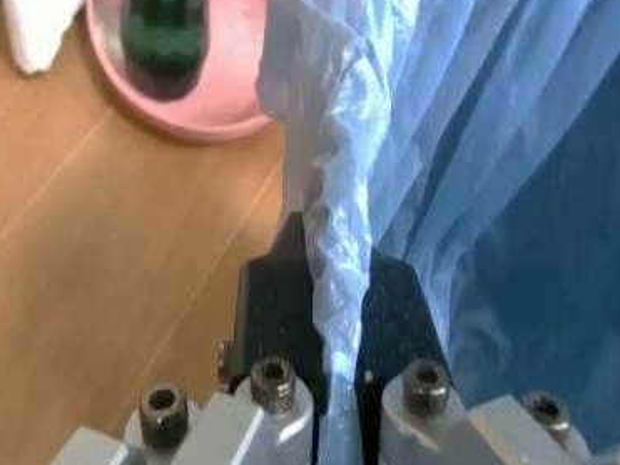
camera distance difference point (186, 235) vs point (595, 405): 201 mm.
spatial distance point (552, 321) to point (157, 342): 278 mm.
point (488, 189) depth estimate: 228 mm.
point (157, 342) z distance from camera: 414 mm.
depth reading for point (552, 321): 262 mm.
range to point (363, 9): 110 mm.
